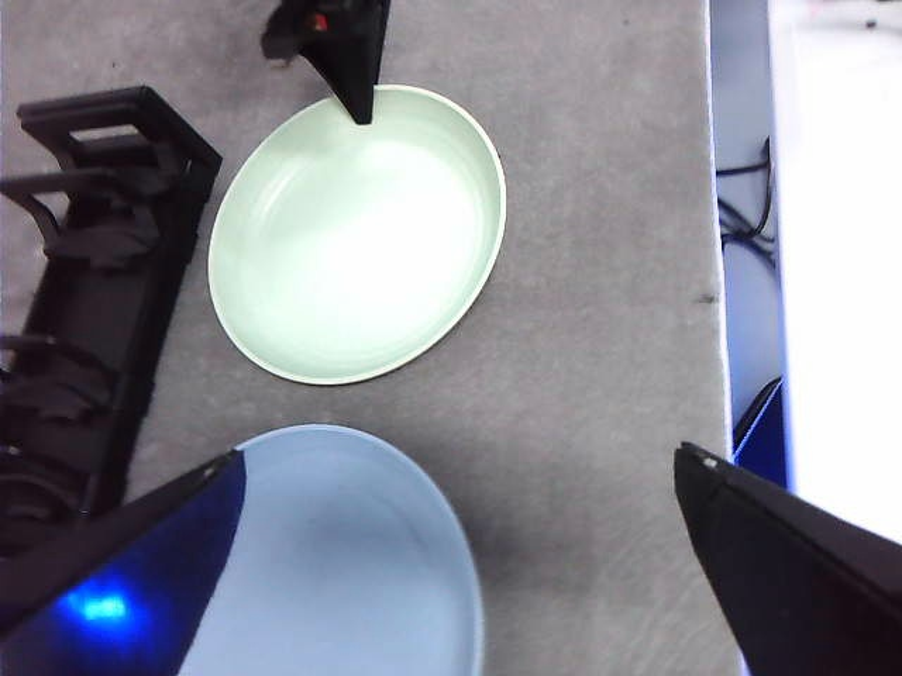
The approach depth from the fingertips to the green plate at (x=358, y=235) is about 0.305m.
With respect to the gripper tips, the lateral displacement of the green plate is 0.068m to the left.
